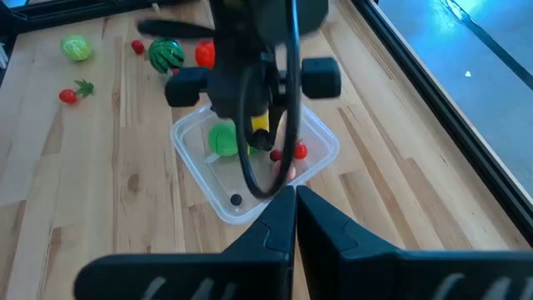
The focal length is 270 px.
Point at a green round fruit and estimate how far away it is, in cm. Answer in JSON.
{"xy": [77, 50], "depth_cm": 49.7}
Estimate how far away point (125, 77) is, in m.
0.49
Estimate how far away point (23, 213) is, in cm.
37.7
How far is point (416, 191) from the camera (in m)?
0.37
